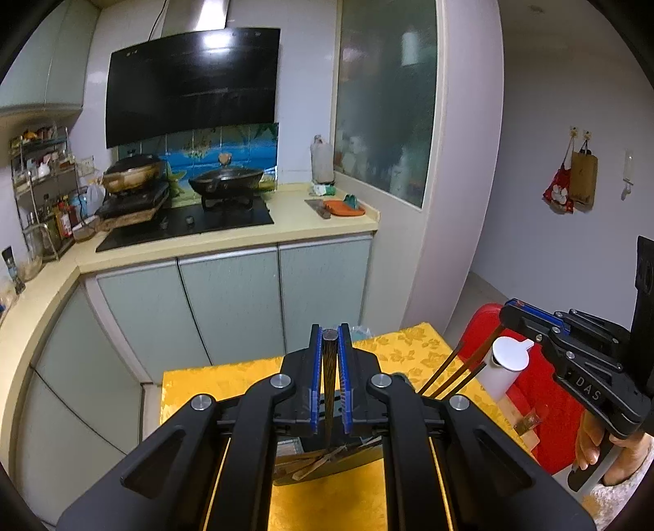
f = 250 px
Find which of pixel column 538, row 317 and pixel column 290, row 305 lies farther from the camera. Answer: pixel column 290, row 305
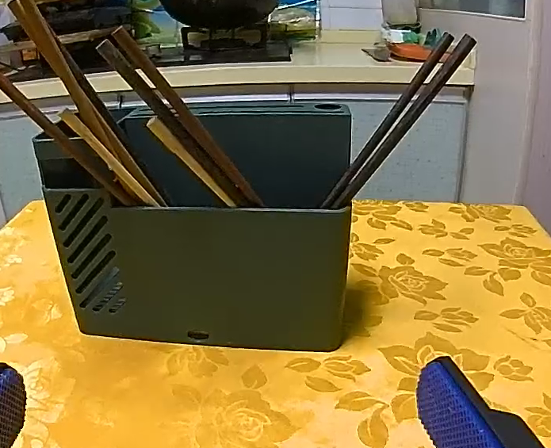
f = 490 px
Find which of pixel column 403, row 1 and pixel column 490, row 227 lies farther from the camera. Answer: pixel column 403, row 1
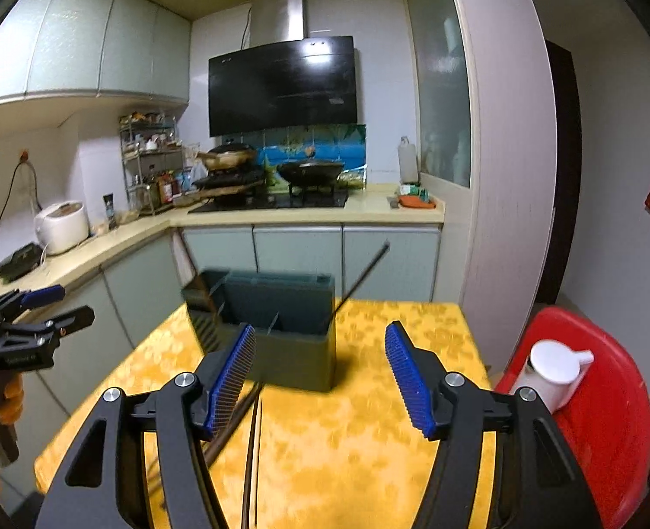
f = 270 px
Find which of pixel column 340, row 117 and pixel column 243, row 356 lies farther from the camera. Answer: pixel column 340, row 117
